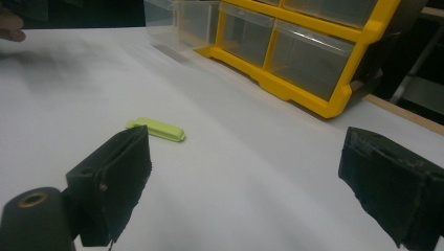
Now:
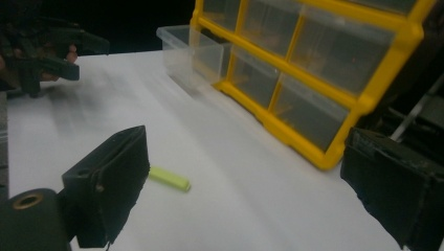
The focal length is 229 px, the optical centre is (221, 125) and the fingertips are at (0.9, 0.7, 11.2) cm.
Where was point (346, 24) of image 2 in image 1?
out of view
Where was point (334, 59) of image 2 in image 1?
out of view
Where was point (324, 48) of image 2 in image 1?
out of view
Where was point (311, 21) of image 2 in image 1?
out of view
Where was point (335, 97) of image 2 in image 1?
[337, 33]
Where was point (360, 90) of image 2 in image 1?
[365, 18]
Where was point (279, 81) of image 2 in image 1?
[273, 28]
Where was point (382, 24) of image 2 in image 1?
out of view
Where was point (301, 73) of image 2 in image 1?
[297, 16]
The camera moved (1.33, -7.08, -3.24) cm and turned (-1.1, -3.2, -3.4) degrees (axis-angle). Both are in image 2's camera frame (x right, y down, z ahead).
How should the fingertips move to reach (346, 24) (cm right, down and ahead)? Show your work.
Same point in image 1: out of view, so can't triangulate
Depth by eye ≈ 26.1 cm
Right of the camera ≈ 14.4 cm
Down from the camera ≈ -11.6 cm
Offset = (right, down, depth) − fingertips = (14.4, -11.6, 26.1) − (0.9, 0.7, 11.2) = (13.5, -12.3, 14.9) cm
Between the fingers? no
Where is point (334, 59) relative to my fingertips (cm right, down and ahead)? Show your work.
Same point in image 1: out of view, so can't triangulate
Depth by eye ≈ 28.7 cm
Right of the camera ≈ 14.3 cm
Down from the camera ≈ -8.4 cm
Offset = (right, down, depth) − fingertips = (14.3, -8.4, 28.7) − (0.9, 0.7, 11.2) = (13.4, -9.1, 17.5) cm
Between the fingers? no
